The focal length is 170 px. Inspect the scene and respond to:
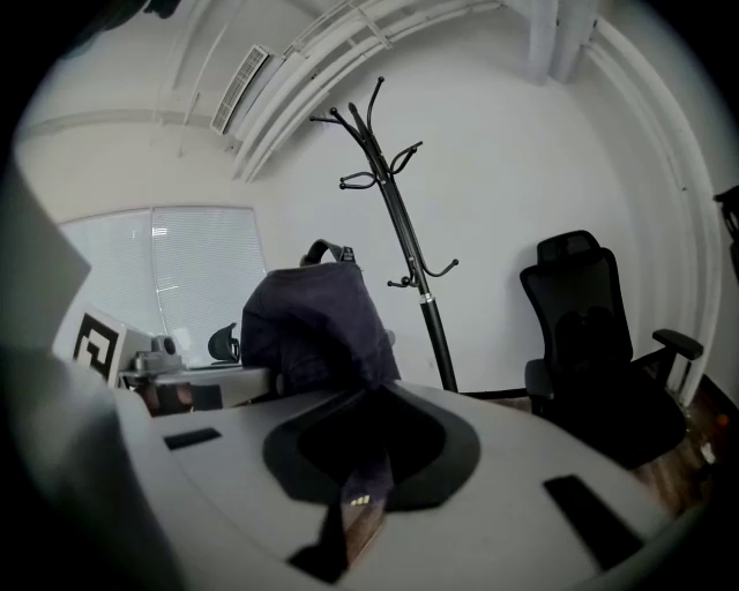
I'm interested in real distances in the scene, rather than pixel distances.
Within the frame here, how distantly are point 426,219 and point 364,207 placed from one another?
494mm

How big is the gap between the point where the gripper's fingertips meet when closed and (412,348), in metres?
1.274

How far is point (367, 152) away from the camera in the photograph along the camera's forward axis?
456 millimetres

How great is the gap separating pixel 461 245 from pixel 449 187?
359 millimetres

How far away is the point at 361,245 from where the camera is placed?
1.322 meters

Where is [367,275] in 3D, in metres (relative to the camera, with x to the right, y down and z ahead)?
(-0.034, -0.144, 1.351)

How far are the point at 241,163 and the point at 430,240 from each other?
7.101 ft

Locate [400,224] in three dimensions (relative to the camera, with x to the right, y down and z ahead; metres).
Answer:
(0.080, -0.198, 0.475)

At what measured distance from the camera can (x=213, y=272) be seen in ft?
4.391

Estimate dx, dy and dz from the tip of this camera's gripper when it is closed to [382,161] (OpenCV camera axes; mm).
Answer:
(39, -455, 346)

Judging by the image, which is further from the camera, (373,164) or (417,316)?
(417,316)

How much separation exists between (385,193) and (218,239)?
1876mm

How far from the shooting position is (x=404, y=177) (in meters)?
1.029

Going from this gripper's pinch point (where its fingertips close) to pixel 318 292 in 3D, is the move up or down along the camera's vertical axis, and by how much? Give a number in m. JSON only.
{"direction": "up", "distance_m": 0.054}

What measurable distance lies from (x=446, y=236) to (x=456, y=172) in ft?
1.303

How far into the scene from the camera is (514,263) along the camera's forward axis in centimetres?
80.6

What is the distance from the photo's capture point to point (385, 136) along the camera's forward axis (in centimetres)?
101.9

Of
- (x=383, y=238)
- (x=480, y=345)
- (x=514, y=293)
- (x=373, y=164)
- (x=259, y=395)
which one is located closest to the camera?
(x=259, y=395)

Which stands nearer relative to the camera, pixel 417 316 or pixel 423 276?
pixel 423 276

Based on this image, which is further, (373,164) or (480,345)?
(480,345)

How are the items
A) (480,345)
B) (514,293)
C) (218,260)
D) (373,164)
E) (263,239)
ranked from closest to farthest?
(373,164) → (514,293) → (480,345) → (218,260) → (263,239)

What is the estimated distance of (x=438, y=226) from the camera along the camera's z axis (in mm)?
999

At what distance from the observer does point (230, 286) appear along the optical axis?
1431mm

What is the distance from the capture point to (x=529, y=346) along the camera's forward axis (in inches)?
32.15

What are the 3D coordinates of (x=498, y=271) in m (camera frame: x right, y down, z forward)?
(0.719, -0.125, 0.865)

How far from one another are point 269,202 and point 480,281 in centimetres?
233.6

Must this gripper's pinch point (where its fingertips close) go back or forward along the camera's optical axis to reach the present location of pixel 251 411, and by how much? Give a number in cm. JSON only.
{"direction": "back", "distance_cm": 5.0}
